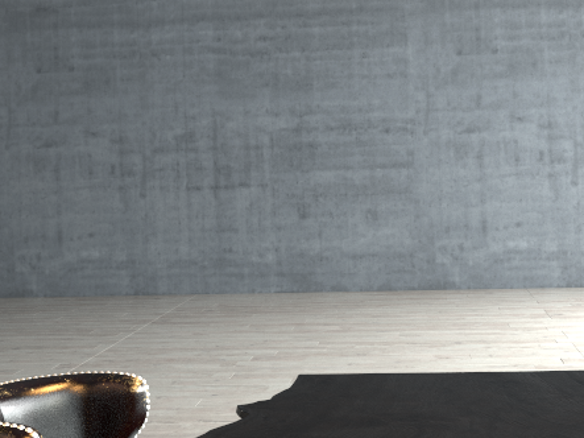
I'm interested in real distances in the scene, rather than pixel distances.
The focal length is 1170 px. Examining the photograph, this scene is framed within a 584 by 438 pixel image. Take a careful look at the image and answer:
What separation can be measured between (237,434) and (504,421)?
568mm

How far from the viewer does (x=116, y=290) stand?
13.9m

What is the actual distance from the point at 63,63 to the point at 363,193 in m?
3.90

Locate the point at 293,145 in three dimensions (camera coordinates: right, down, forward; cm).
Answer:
(1, -86, 1363)

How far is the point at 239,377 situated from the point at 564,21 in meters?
6.88

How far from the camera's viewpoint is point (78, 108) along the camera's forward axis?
13.9 meters

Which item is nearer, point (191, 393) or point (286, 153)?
point (191, 393)

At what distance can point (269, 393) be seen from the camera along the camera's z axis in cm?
773

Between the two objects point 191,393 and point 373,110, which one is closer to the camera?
point 191,393

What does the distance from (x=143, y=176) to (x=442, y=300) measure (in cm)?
385

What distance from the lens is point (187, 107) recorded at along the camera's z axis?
1374 centimetres

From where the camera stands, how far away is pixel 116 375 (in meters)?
2.25

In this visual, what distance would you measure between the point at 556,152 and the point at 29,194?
6.21 meters

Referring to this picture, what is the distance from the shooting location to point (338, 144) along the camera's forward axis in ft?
44.5

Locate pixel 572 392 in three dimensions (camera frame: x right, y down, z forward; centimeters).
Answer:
(67, 41, 283)

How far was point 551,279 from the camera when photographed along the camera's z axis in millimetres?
13392

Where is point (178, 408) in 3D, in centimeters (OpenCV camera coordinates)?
(-70, 117, 735)

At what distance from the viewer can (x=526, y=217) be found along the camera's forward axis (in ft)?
43.9

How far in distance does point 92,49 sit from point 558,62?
5448 mm

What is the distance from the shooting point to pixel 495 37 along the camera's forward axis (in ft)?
43.7

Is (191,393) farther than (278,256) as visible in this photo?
No
